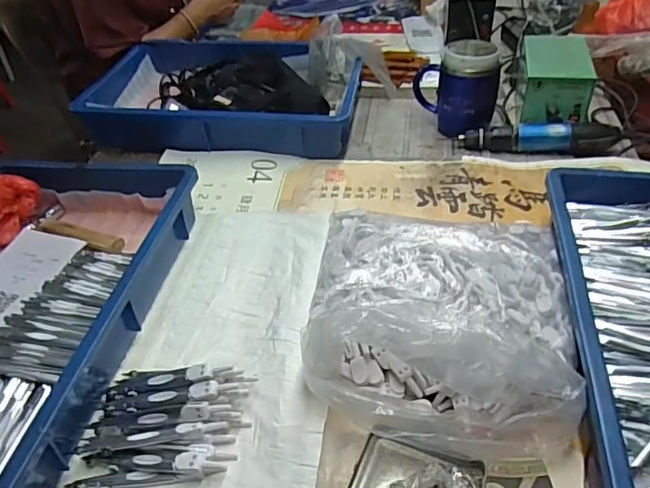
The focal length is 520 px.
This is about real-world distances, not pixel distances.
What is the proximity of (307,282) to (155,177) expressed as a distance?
0.853 feet

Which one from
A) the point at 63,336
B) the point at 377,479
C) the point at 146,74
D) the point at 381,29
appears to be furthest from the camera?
the point at 381,29

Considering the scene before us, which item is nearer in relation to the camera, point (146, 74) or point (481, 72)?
point (481, 72)

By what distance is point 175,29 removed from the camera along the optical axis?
1.18 meters

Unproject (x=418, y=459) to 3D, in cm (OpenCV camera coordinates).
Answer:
(7.7, 17.8, 42.7)

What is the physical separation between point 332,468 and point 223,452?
0.09 metres

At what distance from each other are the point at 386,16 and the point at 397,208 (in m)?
0.84

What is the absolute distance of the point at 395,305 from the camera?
469 mm

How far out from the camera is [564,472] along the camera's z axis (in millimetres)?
412

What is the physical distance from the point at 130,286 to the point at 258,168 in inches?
12.89

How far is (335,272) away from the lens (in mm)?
541

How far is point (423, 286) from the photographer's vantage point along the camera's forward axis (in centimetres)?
49.9

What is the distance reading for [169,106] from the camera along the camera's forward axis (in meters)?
0.83

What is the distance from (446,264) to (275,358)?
0.19 metres

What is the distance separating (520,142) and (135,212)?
0.57 metres

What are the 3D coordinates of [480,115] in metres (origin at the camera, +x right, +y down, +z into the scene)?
(0.243, -0.201, 0.806)

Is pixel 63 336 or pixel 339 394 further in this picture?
pixel 63 336

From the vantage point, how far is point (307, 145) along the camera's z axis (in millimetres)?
784

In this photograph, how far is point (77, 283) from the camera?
573mm

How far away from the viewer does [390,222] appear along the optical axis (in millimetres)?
594

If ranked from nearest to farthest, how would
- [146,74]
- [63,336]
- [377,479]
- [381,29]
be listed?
[377,479] < [63,336] < [146,74] < [381,29]

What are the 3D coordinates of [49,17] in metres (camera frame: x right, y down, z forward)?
(-0.655, -0.538, 1.231)
